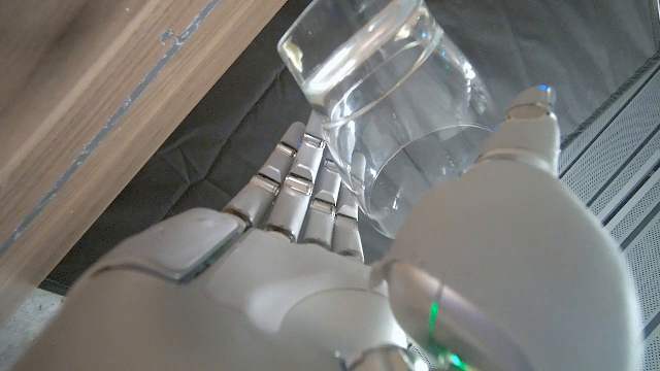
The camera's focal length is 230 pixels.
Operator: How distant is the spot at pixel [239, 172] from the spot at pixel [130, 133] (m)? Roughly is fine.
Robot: around 0.24 metres
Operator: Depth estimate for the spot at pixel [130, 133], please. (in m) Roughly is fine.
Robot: around 0.29 metres
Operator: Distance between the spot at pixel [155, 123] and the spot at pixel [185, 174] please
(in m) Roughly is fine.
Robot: around 0.18 metres
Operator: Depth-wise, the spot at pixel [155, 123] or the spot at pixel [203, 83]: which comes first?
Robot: the spot at pixel [155, 123]
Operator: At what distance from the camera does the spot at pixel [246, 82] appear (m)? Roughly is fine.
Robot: around 0.48 metres
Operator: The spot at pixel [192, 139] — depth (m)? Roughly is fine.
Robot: around 0.48 metres
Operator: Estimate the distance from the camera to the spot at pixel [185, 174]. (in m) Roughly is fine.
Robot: around 0.50 metres
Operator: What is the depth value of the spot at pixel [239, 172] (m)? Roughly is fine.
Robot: around 0.53 metres
